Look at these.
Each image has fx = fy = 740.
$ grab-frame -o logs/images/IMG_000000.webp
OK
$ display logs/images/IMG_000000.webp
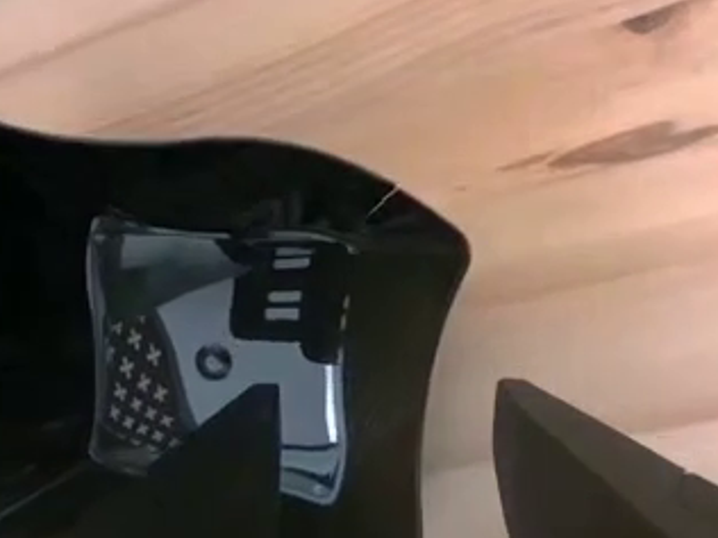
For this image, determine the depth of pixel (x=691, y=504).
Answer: around 7.0 centimetres
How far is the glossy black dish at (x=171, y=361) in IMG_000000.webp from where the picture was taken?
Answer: around 14.3 centimetres
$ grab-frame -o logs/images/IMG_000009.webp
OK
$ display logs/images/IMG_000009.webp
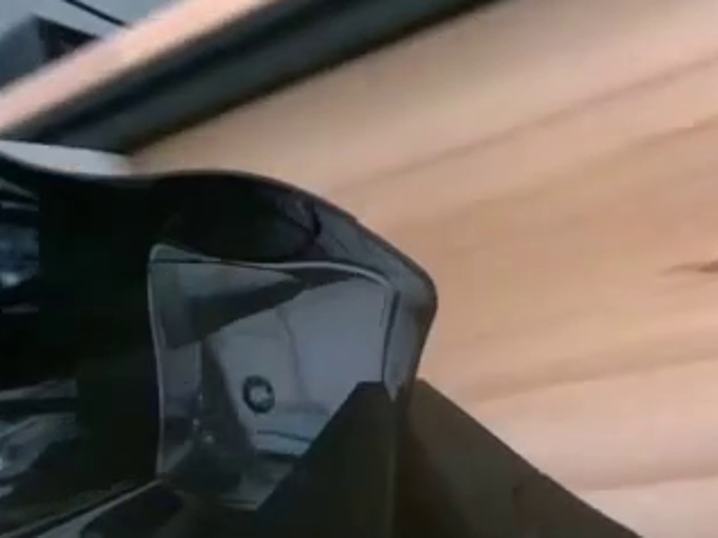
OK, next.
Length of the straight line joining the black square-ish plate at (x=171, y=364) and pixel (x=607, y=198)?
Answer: around 12.2 centimetres
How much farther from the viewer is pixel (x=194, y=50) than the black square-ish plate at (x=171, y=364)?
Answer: around 8.8 centimetres
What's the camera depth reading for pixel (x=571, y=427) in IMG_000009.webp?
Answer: around 19.8 centimetres
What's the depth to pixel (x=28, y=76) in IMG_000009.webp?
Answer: around 25.1 centimetres
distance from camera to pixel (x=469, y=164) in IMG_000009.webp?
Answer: around 20.5 centimetres
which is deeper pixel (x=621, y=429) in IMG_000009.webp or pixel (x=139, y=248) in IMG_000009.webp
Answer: pixel (x=621, y=429) in IMG_000009.webp
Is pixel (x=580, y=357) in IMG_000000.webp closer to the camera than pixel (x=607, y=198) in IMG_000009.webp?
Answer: yes
